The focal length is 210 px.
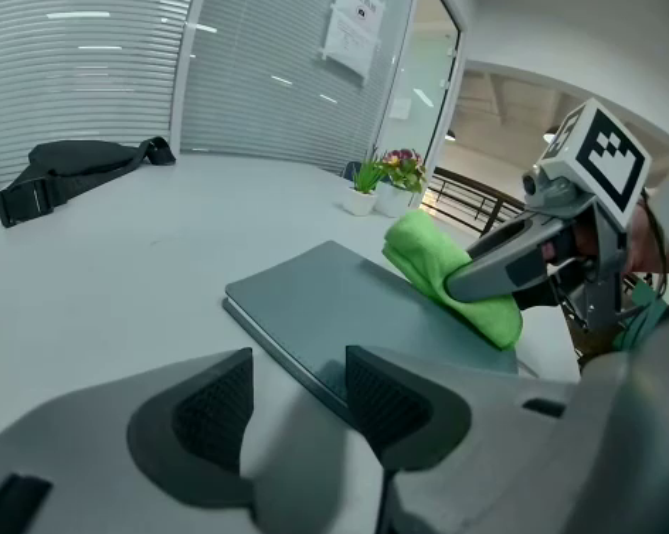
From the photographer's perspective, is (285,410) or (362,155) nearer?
(285,410)

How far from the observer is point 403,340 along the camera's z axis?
0.147 m

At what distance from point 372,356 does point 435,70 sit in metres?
2.298

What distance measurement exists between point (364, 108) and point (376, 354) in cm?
128.6

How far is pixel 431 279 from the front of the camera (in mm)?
180

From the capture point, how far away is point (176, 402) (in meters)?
0.045

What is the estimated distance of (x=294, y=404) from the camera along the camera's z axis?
3.91 inches

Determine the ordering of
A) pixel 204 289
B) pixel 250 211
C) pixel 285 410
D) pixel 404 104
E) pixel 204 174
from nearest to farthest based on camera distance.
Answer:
pixel 285 410
pixel 204 289
pixel 250 211
pixel 204 174
pixel 404 104

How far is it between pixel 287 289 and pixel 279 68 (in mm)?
897

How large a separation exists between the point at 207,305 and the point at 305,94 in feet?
3.172

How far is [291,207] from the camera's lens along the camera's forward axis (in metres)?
0.342

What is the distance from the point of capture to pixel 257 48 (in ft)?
1.616

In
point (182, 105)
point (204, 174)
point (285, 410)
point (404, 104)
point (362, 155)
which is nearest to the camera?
point (285, 410)

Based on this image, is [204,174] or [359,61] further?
[359,61]

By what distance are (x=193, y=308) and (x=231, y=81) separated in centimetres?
80.7

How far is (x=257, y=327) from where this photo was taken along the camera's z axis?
0.391 ft

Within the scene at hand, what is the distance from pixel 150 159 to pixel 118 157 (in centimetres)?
8.5

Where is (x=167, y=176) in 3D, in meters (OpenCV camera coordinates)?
(-0.334, -0.183, 0.327)

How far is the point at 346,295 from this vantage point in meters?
0.170

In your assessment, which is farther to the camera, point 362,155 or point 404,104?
point 404,104

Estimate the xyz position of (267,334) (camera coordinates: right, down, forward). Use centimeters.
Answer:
(-3.8, 4.0, 11.7)

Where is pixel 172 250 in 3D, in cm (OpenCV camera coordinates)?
(-14.9, -1.3, 16.2)

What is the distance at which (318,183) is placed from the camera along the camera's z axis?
0.576 m
